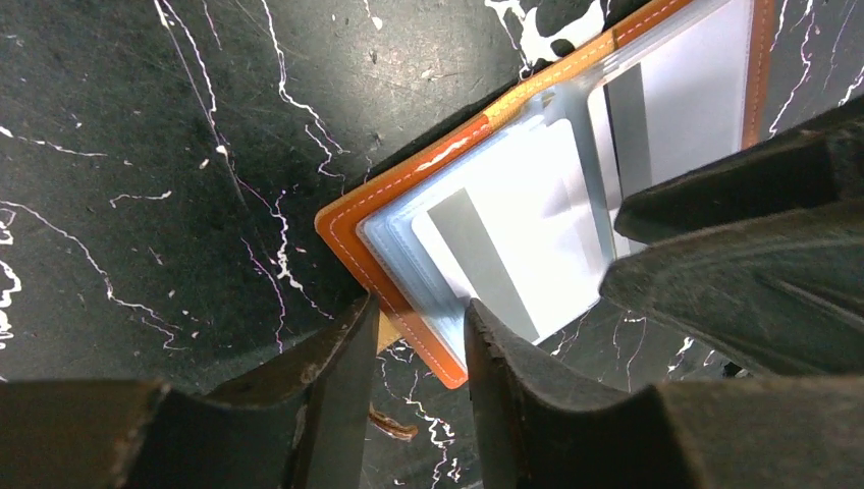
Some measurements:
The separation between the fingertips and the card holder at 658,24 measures 112 mm.
